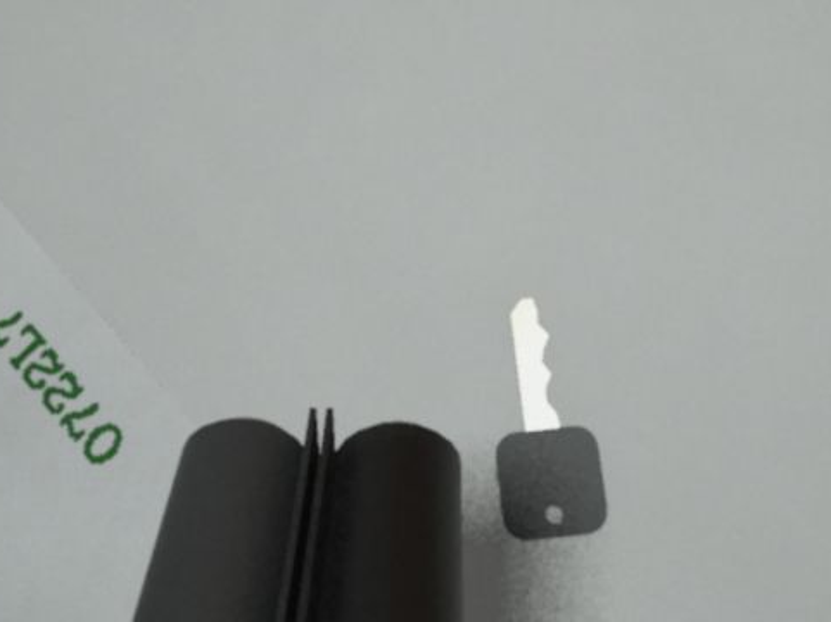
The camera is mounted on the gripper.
- hand lateral shift for the key: right: 35 millimetres
- L/R of the point at [531, 387] w.r.t. gripper: right
- axial distance tip to the key: 71 millimetres
- the point at [465, 431] lateral side vs the fingertips: right
- the point at [465, 431] observed depth: 211 millimetres
